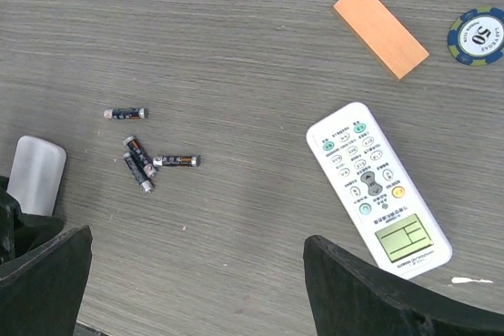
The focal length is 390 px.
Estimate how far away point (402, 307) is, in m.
0.08
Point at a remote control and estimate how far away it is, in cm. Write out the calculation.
Position in the image: (378, 195)
Opposite edges: (332, 115), (424, 273)
Size in the image = sqrt((424 - 332)**2 + (273 - 115)**2) = 183 px
Actual size ~ 13.1 cm
Distance from the camera = focal length * actual size / size in the image = 390 * 13.1 / 183 = 27.9 cm
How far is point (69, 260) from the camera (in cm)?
12.9
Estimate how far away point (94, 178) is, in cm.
38.9
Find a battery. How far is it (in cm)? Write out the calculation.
Position in the image: (132, 143)
Opposite edges: (127, 137), (155, 175)
Size in the image = sqrt((155 - 127)**2 + (175 - 137)**2) = 47 px
Actual size ~ 4.4 cm
Distance from the camera = focal length * actual size / size in the image = 390 * 4.4 / 47 = 36.5 cm
